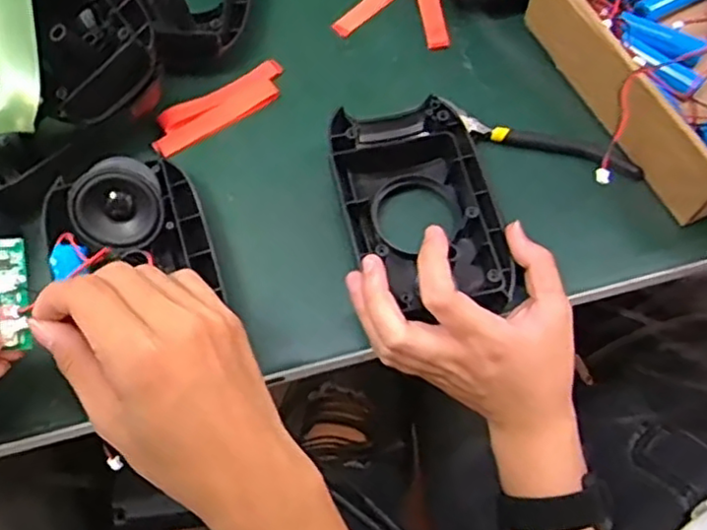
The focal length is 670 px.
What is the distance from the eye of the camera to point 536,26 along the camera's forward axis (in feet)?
1.647

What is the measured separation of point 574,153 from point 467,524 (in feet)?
1.075

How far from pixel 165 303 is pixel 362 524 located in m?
0.317

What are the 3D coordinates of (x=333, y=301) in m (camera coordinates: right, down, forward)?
(-0.013, 0.024, 0.437)

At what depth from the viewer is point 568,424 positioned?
0.414 metres

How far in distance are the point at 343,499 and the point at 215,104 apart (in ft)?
1.082

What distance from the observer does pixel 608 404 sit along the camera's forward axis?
0.590m

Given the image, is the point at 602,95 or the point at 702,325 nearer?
the point at 602,95

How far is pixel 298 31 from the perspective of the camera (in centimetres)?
52.5

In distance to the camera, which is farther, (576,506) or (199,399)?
(576,506)

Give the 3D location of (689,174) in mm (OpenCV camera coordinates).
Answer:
(209, -56, 415)

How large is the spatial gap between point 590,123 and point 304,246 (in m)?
0.224

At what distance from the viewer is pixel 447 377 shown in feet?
1.344

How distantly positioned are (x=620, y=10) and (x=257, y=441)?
0.405 metres

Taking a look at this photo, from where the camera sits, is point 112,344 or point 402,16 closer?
point 112,344

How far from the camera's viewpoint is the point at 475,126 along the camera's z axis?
1.559 feet

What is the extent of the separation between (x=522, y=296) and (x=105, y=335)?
258 millimetres

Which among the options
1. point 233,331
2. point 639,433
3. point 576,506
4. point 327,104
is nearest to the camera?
point 233,331

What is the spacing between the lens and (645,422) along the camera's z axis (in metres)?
0.575

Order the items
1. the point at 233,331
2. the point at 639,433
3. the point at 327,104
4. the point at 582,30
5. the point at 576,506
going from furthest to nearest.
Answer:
the point at 639,433, the point at 327,104, the point at 582,30, the point at 576,506, the point at 233,331

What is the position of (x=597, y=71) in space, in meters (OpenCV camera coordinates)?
(0.167, -0.132, 0.457)

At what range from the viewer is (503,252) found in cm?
42.3

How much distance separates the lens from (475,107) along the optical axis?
1.650 feet
